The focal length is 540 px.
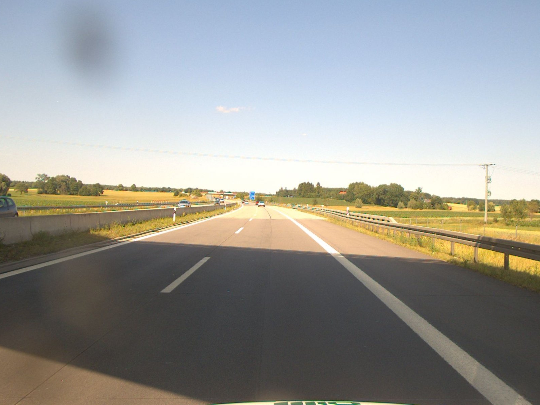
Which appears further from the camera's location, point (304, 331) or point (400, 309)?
point (400, 309)

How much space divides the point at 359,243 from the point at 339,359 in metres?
15.6

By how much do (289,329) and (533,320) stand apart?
3305 millimetres

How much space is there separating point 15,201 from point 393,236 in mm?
21682

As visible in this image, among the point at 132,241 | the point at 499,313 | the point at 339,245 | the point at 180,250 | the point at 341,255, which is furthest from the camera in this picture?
the point at 132,241

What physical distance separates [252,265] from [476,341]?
798 centimetres

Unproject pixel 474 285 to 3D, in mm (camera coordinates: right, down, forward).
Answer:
(3848, 1500, 10169)

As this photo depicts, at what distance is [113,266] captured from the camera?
518 inches

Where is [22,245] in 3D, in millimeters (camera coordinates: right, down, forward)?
(-7177, 1197, 16059)

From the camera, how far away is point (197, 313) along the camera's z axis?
25.0 feet

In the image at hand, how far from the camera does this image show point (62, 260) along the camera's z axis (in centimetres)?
1431

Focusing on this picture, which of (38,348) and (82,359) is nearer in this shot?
(82,359)

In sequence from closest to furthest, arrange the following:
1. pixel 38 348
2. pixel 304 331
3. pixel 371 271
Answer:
pixel 38 348 < pixel 304 331 < pixel 371 271

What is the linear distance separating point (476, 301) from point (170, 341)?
197 inches

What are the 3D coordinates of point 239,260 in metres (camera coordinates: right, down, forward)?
(-0.80, 1.46, 14.51)

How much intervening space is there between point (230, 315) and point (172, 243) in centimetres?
1269

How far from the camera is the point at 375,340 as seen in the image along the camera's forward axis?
6116 millimetres

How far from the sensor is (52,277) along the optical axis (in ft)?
36.4

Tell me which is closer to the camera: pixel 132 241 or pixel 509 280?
pixel 509 280

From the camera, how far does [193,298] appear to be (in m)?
8.78

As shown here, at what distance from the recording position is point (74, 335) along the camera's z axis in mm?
6342

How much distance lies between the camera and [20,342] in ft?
19.8

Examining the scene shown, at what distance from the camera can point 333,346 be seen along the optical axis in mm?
5907
